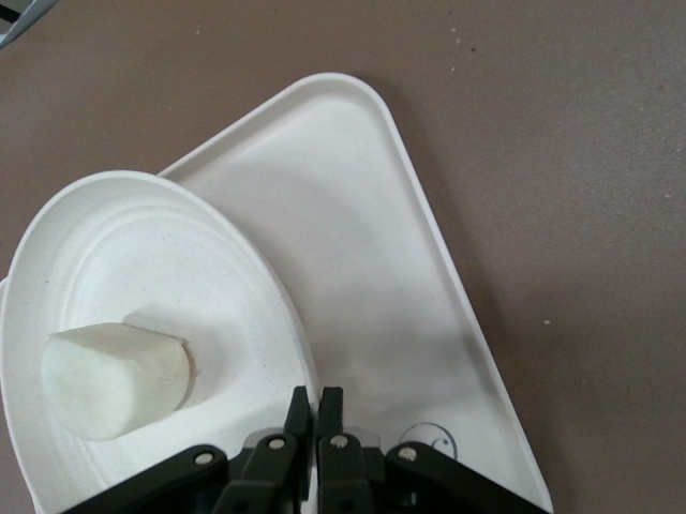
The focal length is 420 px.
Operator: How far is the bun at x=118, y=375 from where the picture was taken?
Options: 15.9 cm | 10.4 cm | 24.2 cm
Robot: 15.9 cm
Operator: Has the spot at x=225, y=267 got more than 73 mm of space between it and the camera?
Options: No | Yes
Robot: Yes
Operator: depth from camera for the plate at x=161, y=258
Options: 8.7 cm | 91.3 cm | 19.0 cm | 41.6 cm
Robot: 19.0 cm
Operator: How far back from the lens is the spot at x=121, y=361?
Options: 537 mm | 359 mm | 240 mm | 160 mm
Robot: 160 mm
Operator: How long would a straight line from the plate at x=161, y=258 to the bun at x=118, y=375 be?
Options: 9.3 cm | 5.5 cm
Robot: 5.5 cm
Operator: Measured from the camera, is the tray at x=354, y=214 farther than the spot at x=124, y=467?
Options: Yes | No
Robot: No
